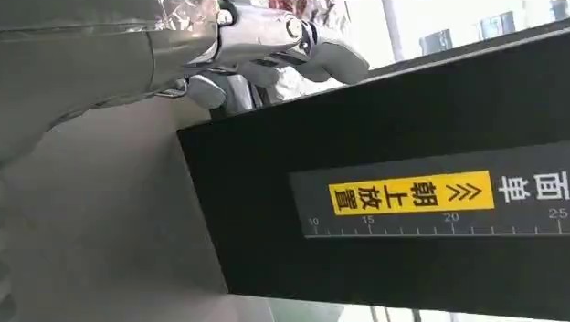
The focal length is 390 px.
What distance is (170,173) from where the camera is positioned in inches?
11.36

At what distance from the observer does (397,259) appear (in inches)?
9.14

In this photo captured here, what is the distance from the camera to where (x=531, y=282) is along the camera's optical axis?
7.79 inches

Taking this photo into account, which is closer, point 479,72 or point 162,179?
point 479,72

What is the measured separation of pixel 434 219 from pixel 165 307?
0.611 ft

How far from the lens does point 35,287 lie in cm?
19.4

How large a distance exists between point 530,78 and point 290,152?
0.133m

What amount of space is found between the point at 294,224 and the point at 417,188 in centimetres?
8.7

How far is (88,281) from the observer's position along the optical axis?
0.723ft

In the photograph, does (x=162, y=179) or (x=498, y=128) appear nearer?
(x=498, y=128)

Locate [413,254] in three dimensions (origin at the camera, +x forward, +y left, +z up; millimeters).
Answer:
(226, -73, -54)

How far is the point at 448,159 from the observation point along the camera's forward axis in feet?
0.664

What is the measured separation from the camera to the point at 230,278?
0.315 meters

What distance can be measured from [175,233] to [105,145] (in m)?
0.083

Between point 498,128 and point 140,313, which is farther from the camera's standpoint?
point 140,313

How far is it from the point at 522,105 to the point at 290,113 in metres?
0.122

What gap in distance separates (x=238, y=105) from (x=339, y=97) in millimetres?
126

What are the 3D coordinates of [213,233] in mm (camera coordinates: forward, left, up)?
(310, 58, -58)

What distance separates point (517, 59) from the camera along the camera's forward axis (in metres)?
0.177

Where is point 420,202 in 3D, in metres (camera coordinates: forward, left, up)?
(0.216, -0.074, -0.022)

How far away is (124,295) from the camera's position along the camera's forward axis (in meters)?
0.241
